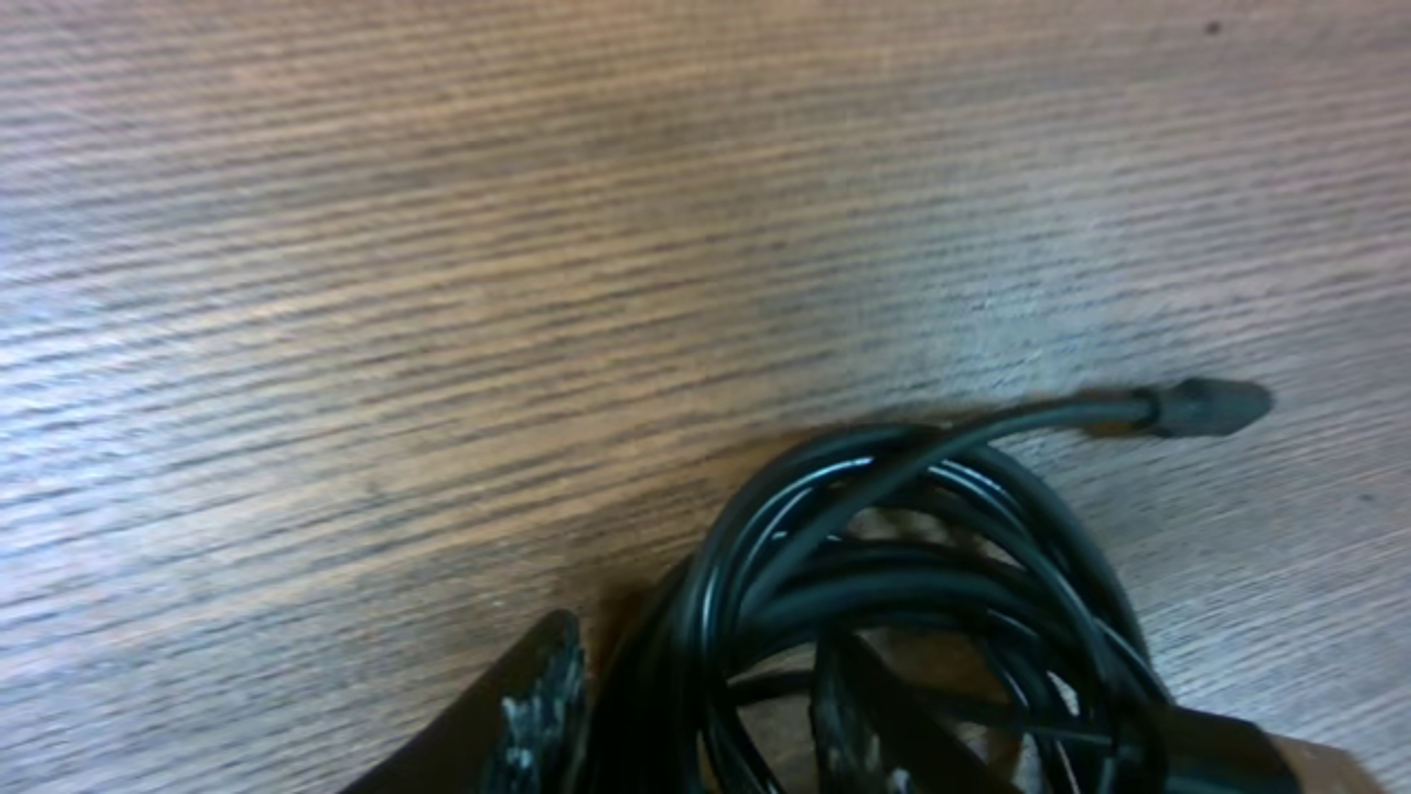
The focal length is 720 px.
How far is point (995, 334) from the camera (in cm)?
12.7
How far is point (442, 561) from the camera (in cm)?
10.3
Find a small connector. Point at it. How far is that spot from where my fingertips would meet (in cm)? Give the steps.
Where the fingertips would meet: pixel (699, 652), depth ≈ 9.5 cm
Small connector: pixel (1207, 406), depth ≈ 13.6 cm
Forward = object depth - fingertip depth = 13.6 - 9.5 = 4.1 cm
Right of the fingertips ≈ 9.7 cm
Down from the fingertips ≈ -3.2 cm
Total distance = √(forward² + right² + down²) = √(4.1² + 9.7² + (-3.2)²) = 11.0 cm
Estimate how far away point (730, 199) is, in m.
0.11
